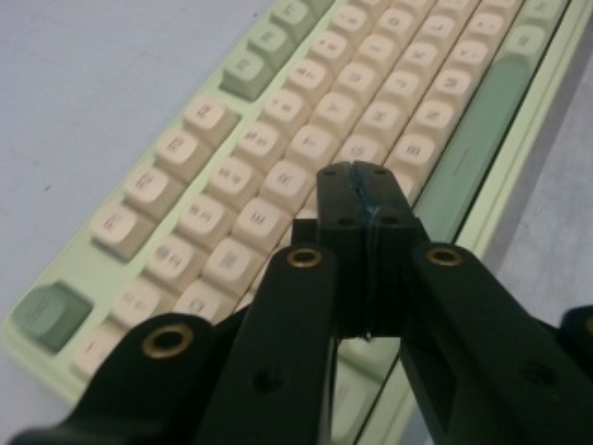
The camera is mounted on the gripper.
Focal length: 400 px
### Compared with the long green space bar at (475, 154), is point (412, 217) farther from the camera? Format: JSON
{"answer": false}

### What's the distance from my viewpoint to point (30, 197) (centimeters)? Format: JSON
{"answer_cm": 22.1}

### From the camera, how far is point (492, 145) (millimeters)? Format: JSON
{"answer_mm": 149}

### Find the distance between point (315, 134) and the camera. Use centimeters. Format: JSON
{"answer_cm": 16.2}

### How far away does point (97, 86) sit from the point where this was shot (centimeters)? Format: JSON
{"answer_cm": 25.0}

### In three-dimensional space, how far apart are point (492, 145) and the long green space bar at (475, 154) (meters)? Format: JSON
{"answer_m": 0.008}

